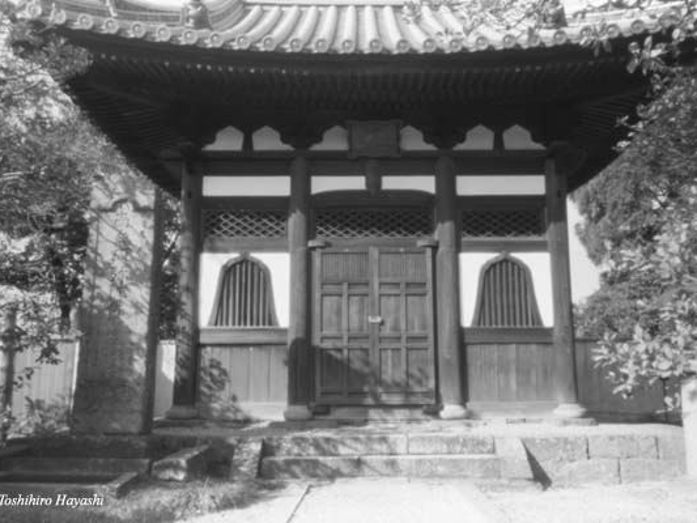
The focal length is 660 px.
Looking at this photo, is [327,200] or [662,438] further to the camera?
[327,200]

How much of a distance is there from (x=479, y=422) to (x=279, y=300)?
2611 mm

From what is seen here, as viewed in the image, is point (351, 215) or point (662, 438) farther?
point (351, 215)

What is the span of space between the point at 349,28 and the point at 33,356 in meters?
8.55

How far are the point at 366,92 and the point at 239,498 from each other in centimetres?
436

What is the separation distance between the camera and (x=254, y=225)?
7898mm

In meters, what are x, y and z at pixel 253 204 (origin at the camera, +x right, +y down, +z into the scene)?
(-1.13, -0.67, 7.84)

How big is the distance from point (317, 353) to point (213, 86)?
3144 millimetres

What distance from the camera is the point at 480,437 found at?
6098 mm

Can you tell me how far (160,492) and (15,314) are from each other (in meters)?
2.45

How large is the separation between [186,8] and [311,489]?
5.20 metres

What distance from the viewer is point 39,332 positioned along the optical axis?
16.6 ft

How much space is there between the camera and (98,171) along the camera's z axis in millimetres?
6065

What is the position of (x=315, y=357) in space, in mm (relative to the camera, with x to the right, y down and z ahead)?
(-371, 1092, 7509)

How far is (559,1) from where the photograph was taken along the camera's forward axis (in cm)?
430

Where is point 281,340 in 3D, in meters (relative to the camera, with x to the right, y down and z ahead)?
(-0.76, 0.90, 7.50)

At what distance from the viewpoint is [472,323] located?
7576 mm

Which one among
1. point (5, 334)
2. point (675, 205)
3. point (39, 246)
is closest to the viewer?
point (5, 334)

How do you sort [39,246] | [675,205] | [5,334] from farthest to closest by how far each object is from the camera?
[39,246] → [675,205] → [5,334]

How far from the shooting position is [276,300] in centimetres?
762

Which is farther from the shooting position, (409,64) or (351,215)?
(351,215)

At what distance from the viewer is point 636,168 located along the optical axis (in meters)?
7.32

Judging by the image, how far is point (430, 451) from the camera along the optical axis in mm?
6092
